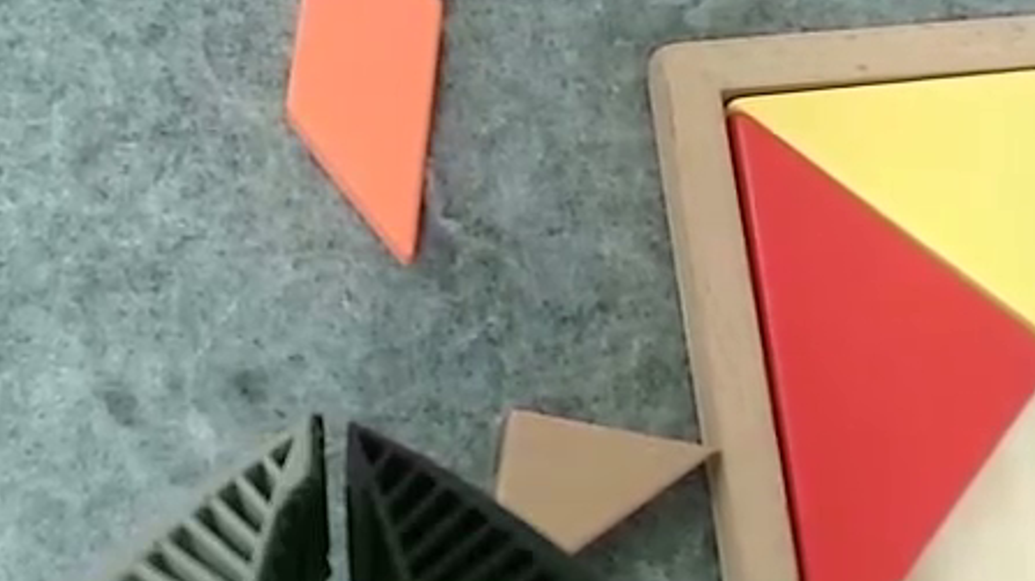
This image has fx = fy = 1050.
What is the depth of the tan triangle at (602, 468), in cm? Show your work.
Physical size ≈ 1.8 cm
Endpoints: (589, 541), (610, 428)
Size in the image = sqrt((610 - 589)^2 + (541 - 428)^2) = 115 px
Depth = focal length * physical size / size in the image = 1050 * 1.8 / 115 = 16.4 cm
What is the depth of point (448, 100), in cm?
18.7
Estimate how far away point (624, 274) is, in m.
0.183
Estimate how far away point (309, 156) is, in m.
0.184
